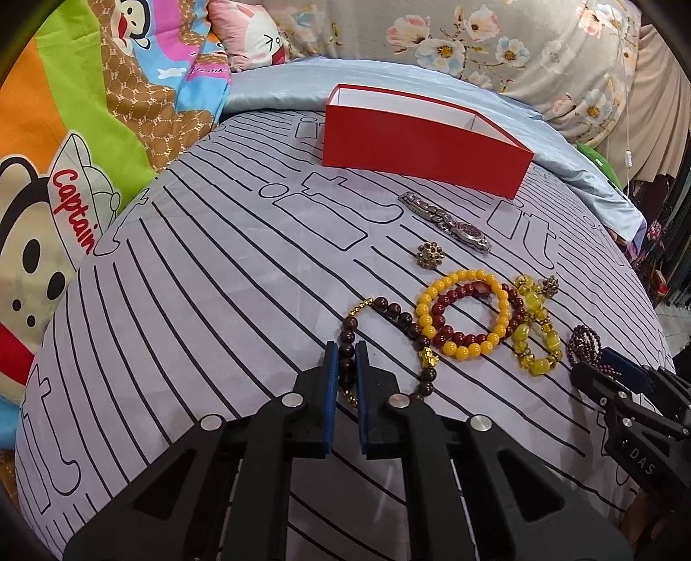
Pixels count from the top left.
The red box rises 64 mm from the bed.
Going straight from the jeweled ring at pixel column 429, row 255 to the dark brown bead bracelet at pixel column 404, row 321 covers 52 mm.
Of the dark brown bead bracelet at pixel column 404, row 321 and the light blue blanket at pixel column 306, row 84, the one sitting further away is the light blue blanket.
